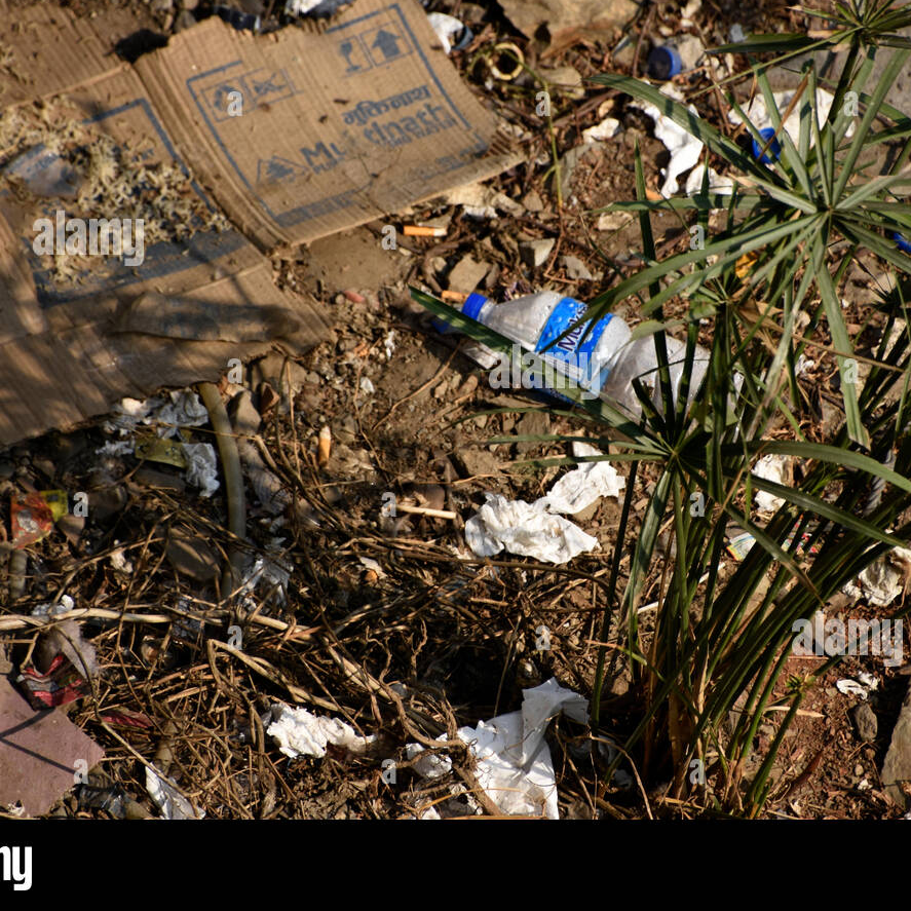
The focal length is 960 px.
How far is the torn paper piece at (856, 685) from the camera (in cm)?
234.6
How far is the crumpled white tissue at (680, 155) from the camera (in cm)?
322.9
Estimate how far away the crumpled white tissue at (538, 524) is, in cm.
249.8
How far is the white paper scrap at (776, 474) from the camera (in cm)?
259.6
